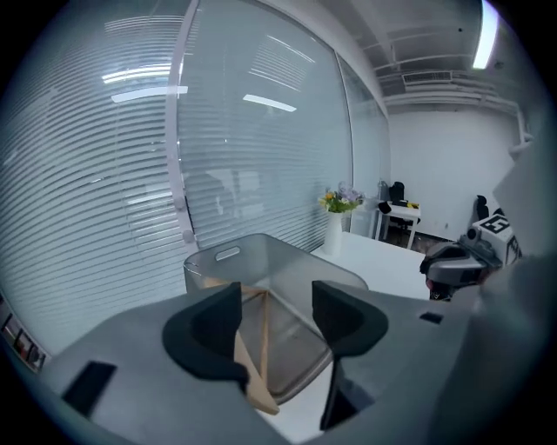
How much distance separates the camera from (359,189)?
42.08 inches

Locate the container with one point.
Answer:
(296, 269)

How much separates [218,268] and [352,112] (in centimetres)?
137.8

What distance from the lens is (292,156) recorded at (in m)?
0.54

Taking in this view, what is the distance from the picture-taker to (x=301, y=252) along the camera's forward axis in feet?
0.99

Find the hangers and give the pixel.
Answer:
(253, 353)

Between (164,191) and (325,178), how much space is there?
29.44 inches

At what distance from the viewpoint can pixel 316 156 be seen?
25.05 inches

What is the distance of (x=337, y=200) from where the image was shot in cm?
57.6

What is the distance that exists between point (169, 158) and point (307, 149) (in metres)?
0.57

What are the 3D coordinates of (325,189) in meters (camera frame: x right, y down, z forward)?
(0.273, -0.174, 0.729)

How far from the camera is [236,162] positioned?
0.41 meters

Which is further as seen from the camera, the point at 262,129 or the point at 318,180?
the point at 318,180

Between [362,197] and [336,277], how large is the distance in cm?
47.3

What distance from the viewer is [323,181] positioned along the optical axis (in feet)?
2.32

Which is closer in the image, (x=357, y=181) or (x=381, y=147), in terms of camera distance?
(x=357, y=181)

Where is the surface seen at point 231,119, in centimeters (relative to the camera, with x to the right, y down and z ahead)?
(-15.3, -32.9, 35.9)

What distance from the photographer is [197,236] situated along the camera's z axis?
36.8 cm

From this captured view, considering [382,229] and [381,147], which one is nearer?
[381,147]
